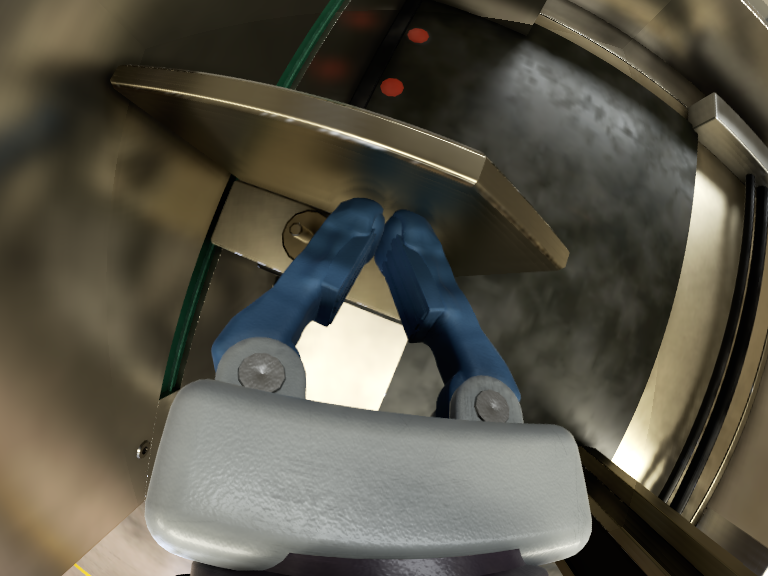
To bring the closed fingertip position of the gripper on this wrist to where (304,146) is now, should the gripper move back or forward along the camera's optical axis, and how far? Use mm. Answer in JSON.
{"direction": "back", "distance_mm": 39}

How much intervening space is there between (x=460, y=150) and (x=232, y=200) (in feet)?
0.499

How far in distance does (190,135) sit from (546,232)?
125mm

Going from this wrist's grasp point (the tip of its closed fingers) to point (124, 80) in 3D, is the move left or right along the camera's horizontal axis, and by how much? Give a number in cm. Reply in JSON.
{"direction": "left", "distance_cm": 7.3}

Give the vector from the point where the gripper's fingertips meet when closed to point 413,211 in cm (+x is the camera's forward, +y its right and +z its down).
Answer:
(-1.2, 1.1, -0.3)

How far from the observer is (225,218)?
180 mm

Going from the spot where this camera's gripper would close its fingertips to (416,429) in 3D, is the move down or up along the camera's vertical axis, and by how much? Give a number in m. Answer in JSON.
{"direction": "down", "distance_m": 0.042}

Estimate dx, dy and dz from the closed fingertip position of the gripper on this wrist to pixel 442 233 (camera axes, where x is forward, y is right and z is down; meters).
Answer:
(0.003, 0.022, 0.001)

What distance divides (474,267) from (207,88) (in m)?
0.142

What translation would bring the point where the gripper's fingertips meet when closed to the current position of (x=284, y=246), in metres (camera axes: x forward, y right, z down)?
(0.047, -0.048, 0.000)

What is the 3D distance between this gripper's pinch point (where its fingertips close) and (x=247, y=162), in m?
0.060

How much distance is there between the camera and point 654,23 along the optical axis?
0.931 feet

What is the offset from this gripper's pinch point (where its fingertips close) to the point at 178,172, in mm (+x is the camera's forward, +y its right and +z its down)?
(11, -89, -30)

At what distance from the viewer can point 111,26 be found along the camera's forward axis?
2.41 inches

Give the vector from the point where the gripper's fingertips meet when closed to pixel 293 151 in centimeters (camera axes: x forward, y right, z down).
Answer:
(-3.1, -2.3, -1.7)

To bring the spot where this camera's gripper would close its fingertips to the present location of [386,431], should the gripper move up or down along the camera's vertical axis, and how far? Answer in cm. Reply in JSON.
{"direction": "down", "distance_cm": 4.2}

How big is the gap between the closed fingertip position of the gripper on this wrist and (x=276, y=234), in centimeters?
8.2

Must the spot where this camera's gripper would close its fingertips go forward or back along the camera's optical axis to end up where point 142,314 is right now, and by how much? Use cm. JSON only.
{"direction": "forward", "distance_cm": 2.2}

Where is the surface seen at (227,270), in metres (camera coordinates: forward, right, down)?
(0.225, -0.107, -0.012)

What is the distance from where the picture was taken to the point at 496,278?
1.067 feet
